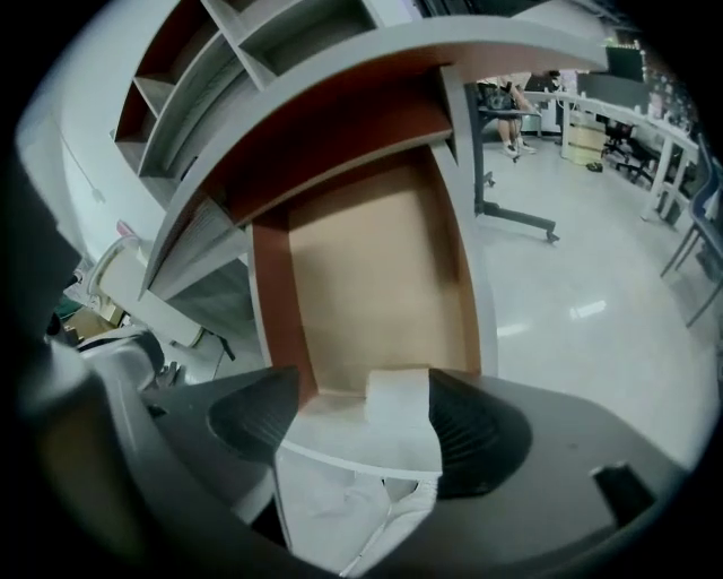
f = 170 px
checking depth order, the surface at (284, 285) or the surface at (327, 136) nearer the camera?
the surface at (327, 136)
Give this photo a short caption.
Gripper at an open drawer
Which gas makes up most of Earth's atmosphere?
Nitrogen
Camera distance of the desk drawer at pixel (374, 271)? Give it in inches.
7.0 inches
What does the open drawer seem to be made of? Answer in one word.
Wood
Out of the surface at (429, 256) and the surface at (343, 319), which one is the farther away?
the surface at (343, 319)
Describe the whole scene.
A gripper with dark ribbed fingers is in front of an open, empty-looking drawer in a grey and reddish-brown piece of furniture. Behind it is a bright room with a shiny pale floor, desks and chairs. Part of a person can be seen in the background.
